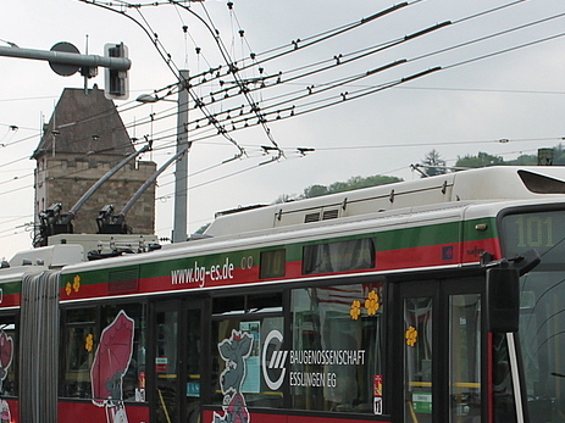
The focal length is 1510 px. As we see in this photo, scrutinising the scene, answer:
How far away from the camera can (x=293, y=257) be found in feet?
41.0

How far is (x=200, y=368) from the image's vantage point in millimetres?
13981

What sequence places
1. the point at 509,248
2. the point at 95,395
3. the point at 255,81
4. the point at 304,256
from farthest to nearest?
1. the point at 255,81
2. the point at 95,395
3. the point at 304,256
4. the point at 509,248

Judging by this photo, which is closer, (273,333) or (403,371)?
(403,371)

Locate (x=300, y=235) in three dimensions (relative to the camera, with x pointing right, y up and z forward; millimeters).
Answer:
(151, -201, 12441)

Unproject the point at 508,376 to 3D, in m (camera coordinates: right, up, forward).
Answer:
(1.44, -1.05, 9.53)

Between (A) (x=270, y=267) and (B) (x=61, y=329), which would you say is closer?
(A) (x=270, y=267)

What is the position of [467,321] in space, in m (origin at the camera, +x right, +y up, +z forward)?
(1.24, -0.74, 10.06)

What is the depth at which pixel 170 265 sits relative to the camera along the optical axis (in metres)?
14.9

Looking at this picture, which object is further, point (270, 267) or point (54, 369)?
point (54, 369)

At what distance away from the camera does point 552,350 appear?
960 centimetres

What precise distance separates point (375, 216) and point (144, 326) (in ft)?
14.6

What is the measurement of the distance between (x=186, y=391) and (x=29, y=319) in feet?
16.1

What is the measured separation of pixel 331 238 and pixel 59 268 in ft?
22.7

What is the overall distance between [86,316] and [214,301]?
3444 millimetres

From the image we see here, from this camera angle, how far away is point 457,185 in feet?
36.6

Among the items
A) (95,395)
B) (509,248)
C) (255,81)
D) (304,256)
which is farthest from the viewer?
(255,81)

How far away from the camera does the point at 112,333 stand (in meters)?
16.2

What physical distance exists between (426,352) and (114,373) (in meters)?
6.29

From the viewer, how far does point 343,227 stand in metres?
11.8

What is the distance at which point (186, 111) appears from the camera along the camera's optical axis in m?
24.6

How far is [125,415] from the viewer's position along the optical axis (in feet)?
51.3

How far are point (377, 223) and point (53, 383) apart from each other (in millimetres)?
7517
